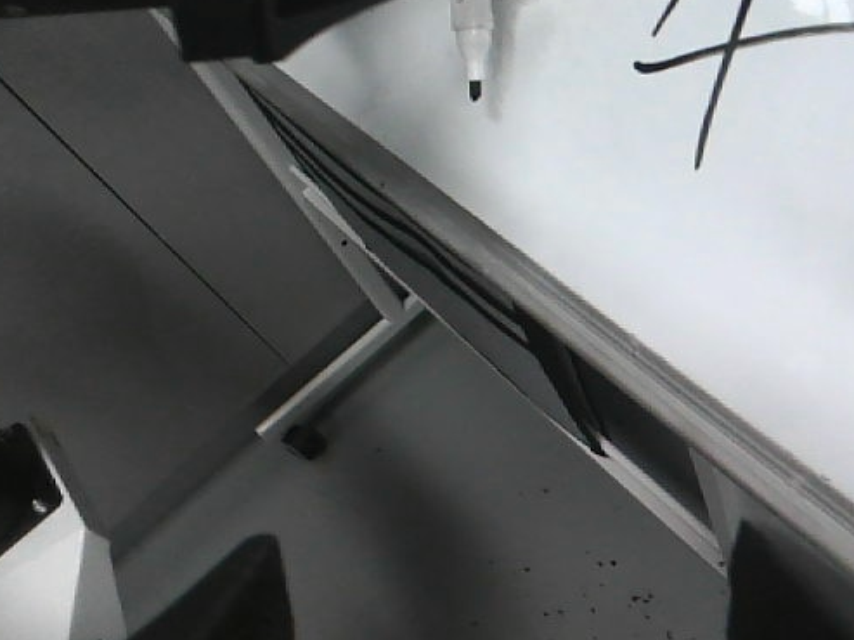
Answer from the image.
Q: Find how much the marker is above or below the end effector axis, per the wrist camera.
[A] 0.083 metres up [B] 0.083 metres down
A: A
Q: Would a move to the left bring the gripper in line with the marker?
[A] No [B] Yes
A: B
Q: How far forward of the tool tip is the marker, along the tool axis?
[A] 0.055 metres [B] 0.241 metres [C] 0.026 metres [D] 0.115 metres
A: B
